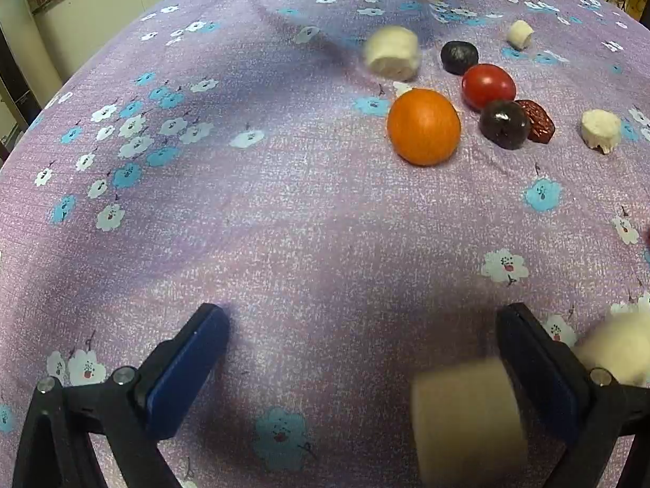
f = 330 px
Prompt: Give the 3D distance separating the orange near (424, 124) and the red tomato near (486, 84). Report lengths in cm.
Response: 5.9 centimetres

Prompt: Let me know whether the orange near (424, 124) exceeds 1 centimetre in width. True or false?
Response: true

